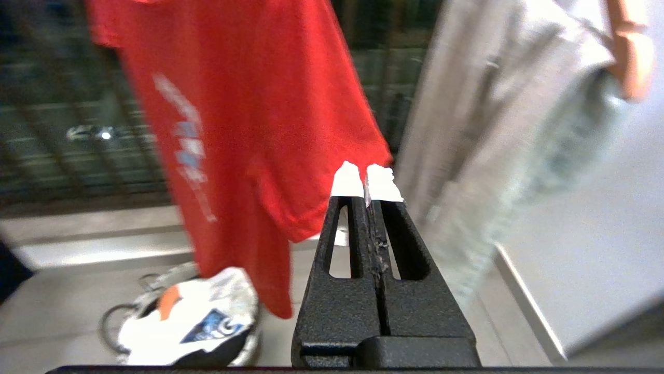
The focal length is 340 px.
nearest pick (the point at (580,254), the point at (515,341)) ... the point at (580,254)
proximity winner the point at (160,320) vs the point at (508,288) ... the point at (160,320)
distance from the point at (580,254) to the point at (515,341) ... 450 millimeters
the point at (370,26) depth from viewpoint ... 947 millimeters
the point at (121,110) distance from the point at (508,288) ... 1594 millimeters
point-to-point distance the point at (62,106)–the point at (160,320) ... 713 millimeters
